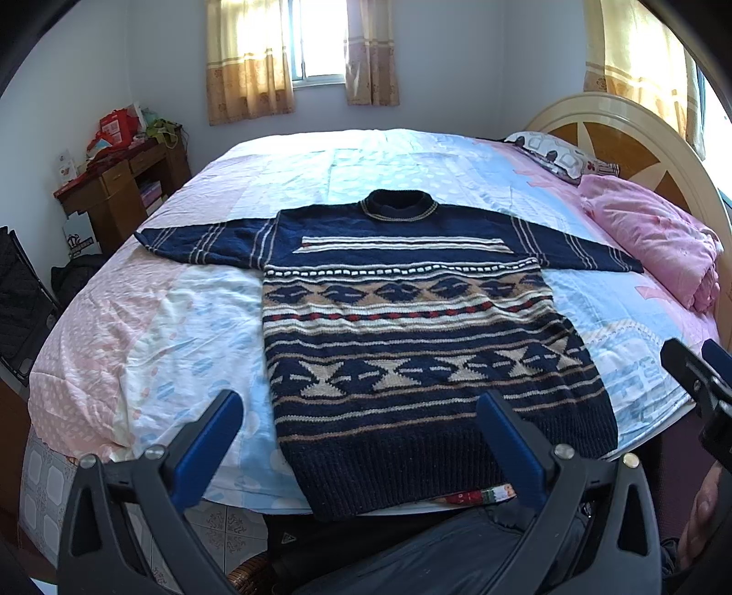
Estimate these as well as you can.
Query: What's the z-distance of point (x=417, y=85) from the camera in mm?
Result: ~1670 mm
Query: Range to point (x=552, y=112) in mm?
Result: ~1082 mm
Query: Range to the bed at (x=183, y=321) in mm?
Result: ~354 mm
Query: Work out how far point (x=438, y=281) is from the camera's viewpoint. I need it in mm.
Result: ~397 mm
Query: How far does the bed at (x=183, y=321) sit from point (x=438, y=281) in mm?
Result: ~380 mm
